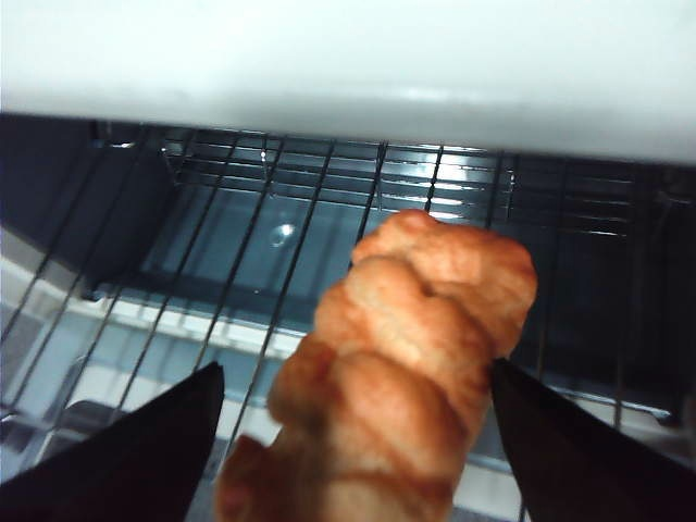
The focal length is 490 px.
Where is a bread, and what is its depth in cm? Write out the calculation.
Position in the image: (381, 399)
Edges: (295, 352), (479, 426)
Apparent span = sqrt((479 - 295)**2 + (426 - 352)**2) = 198 px
Physical span ~ 5.0 cm
Distance = focal length * physical span / apparent span = 490 * 5.0 / 198 = 12.4 cm
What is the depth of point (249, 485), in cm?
11.3
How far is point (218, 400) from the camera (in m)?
0.119
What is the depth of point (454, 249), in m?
0.130
